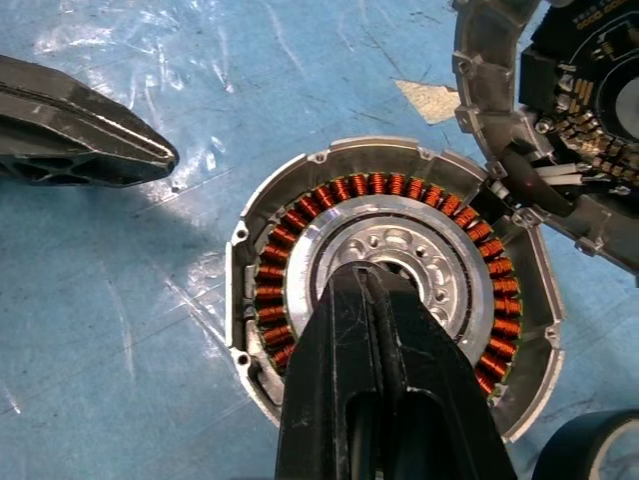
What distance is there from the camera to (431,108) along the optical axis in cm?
17.3

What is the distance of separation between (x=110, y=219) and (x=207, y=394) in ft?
0.235

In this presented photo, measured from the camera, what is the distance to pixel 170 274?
0.445 feet

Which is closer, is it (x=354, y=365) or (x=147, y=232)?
(x=354, y=365)

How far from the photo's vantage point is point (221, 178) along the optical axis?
15.3 centimetres

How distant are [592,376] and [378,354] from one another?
0.112m

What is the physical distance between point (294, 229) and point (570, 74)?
8.0 cm

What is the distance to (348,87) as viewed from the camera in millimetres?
175

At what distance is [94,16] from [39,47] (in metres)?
0.028

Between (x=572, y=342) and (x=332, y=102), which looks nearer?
(x=572, y=342)

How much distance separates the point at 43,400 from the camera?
0.118 metres

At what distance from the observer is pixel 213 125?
0.534 ft

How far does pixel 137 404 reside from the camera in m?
0.120

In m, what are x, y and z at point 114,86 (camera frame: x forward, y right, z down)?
(0.165, -0.086, -0.066)

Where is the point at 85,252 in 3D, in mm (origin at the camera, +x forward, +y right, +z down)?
(136, -81, 4)

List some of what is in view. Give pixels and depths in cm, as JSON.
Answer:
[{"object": "motor housing", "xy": [262, 299], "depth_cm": 11.1}, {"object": "spoked rotor", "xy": [409, 244], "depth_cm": 11.9}]

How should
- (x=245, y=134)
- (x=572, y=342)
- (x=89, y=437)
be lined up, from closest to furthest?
(x=89, y=437) → (x=572, y=342) → (x=245, y=134)

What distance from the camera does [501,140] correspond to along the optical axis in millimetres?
111
